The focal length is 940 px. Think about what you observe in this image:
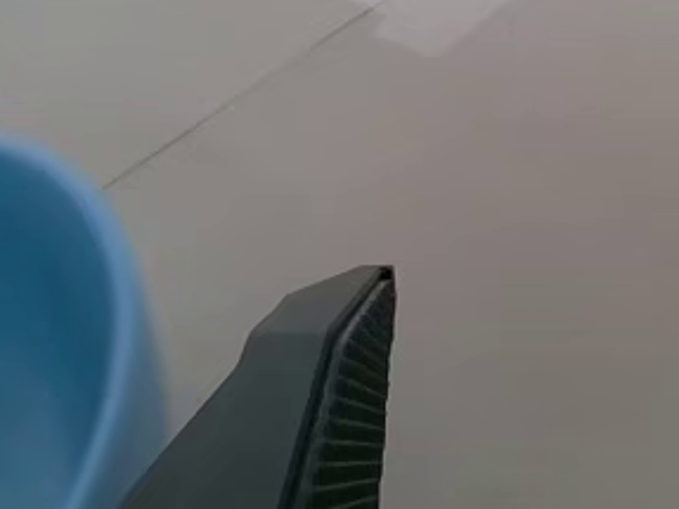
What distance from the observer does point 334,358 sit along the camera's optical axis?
3.08 inches

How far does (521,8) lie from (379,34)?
0.04m

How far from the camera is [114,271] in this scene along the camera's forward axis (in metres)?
0.17

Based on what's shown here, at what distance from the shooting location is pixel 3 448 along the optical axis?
0.654 feet

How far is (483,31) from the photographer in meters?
0.26

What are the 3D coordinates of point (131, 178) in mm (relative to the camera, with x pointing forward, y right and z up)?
(256, -53, 20)

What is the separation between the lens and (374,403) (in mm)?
89

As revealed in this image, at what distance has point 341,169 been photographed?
235mm

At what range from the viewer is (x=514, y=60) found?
0.799 ft

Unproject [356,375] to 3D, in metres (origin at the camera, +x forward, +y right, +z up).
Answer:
(0.082, 0.002, -0.010)

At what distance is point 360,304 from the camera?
0.09m

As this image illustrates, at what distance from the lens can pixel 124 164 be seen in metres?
0.26

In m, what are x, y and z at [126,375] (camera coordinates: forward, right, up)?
(0.140, -0.029, -0.017)
